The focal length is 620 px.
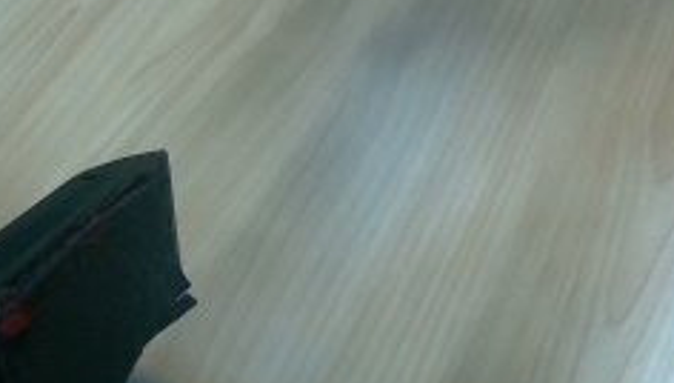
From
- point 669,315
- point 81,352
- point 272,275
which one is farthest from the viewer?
point 272,275

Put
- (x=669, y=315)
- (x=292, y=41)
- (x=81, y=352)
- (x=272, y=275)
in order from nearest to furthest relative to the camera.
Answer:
(x=81, y=352) → (x=669, y=315) → (x=272, y=275) → (x=292, y=41)

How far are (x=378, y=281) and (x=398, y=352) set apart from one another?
26 mm

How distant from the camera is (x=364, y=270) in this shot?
0.23 meters

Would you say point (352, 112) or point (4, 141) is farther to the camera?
point (4, 141)

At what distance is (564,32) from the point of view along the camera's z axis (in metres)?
0.25

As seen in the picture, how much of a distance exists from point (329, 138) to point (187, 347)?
94 millimetres

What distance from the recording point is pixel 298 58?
0.27 meters

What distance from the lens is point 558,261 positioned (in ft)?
0.69

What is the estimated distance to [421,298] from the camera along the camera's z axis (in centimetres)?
21.6

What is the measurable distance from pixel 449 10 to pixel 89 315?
23.1 centimetres

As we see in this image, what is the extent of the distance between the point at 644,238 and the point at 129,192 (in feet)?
0.61

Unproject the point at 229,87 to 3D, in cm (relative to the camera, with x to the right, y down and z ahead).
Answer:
(-4.6, -4.6, 27.4)

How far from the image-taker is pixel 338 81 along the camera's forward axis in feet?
0.86

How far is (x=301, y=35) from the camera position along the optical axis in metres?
0.28

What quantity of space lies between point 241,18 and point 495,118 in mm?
129

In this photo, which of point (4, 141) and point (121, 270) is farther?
point (4, 141)

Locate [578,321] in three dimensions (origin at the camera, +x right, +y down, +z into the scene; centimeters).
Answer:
(8.1, 4.3, 20.1)

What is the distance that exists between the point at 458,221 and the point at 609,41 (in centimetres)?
10.3

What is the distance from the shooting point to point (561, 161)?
0.23 meters

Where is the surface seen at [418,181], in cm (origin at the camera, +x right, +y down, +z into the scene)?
(3.2, -0.4, 23.5)

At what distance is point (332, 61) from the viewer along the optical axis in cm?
26.9

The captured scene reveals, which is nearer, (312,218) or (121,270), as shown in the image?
(121,270)
